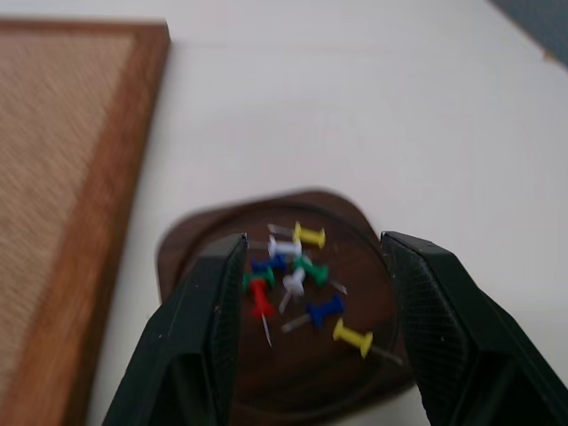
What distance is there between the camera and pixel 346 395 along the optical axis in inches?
4.31

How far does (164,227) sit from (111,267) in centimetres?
2.8

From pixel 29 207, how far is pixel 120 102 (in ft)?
0.24

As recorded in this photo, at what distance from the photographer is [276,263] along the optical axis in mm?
137

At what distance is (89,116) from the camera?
18.1 cm

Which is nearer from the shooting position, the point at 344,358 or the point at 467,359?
the point at 467,359

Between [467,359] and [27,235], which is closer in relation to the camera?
[467,359]

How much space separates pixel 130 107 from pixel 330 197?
115 millimetres

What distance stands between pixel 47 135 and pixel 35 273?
80 mm

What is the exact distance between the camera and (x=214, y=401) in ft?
0.21

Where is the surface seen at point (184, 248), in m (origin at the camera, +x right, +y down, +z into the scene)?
(-0.037, 0.014, 0.136)

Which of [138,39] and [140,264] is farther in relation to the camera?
[138,39]

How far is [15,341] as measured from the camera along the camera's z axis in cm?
10.9

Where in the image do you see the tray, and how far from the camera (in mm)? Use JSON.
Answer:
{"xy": [191, 234], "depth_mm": 141}

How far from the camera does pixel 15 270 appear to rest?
124 mm

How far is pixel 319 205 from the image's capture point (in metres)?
0.16

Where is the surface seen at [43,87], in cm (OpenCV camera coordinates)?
(-13.4, -7.1, 19.4)

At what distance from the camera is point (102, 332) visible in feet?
0.40
